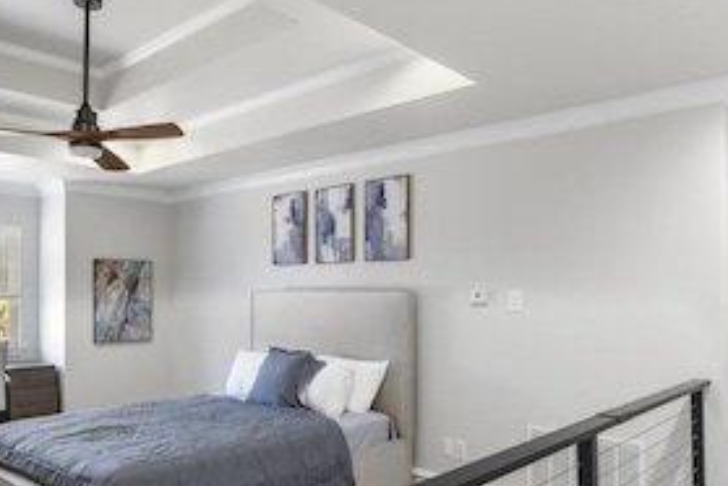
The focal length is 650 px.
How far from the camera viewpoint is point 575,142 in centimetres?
394

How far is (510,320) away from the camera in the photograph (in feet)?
13.4

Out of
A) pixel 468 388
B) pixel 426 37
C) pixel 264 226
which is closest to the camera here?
pixel 426 37

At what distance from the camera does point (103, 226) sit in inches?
243

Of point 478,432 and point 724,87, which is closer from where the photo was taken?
point 724,87

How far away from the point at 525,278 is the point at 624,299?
24.1 inches

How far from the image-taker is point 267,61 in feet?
13.4

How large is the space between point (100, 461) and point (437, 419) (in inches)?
89.2

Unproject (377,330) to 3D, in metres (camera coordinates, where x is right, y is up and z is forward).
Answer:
(0.09, -0.66, 4.64)

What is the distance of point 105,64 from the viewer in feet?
15.0

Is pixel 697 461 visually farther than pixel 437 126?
No

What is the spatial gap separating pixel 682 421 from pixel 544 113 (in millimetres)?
1913

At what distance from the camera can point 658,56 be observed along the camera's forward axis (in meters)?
3.14

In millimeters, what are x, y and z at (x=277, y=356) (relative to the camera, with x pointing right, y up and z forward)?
(-644, -864, 4711)

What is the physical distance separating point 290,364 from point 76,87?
2.45 meters

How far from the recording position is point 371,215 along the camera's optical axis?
4.90 m

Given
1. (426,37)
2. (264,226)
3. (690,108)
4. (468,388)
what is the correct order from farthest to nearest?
(264,226), (468,388), (690,108), (426,37)

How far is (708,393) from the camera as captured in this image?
327 cm

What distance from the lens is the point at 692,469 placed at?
308 cm

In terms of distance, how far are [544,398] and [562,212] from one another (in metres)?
1.11

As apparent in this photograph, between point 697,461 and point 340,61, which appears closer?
point 697,461

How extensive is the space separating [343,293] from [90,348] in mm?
2731

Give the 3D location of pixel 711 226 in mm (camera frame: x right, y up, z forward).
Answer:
(1756, 58, 3396)
